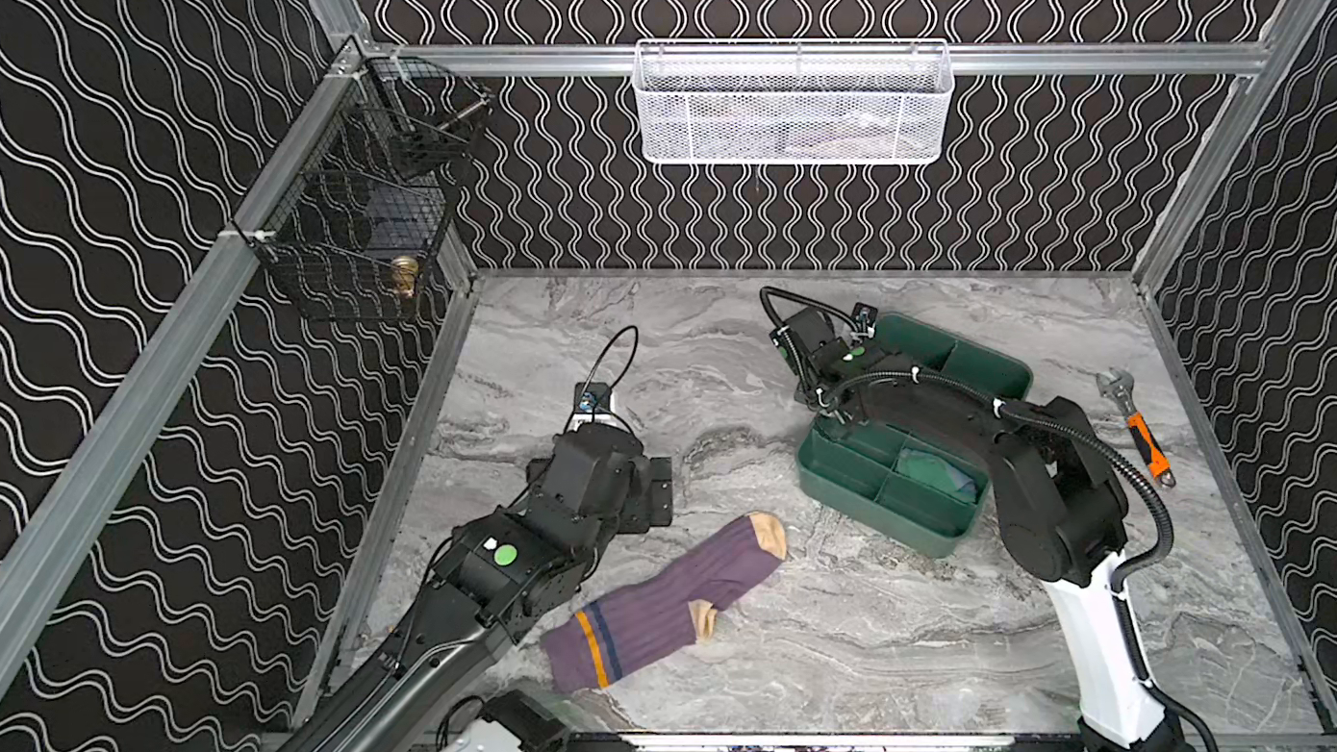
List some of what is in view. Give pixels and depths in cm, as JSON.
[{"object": "blue orange striped sock", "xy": [908, 460], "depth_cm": 93.5}, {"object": "purple striped sock", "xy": [608, 639], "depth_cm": 84.8}]
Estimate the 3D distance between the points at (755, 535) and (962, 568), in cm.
26.5
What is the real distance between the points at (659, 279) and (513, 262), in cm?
26.5
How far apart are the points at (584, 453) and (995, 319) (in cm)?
81.6
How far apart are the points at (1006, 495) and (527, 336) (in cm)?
82.9
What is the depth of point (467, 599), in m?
0.492
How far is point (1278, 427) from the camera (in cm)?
93.8
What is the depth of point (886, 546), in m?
0.930
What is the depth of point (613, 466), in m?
0.565
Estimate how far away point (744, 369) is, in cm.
110.0
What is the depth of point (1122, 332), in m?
1.160
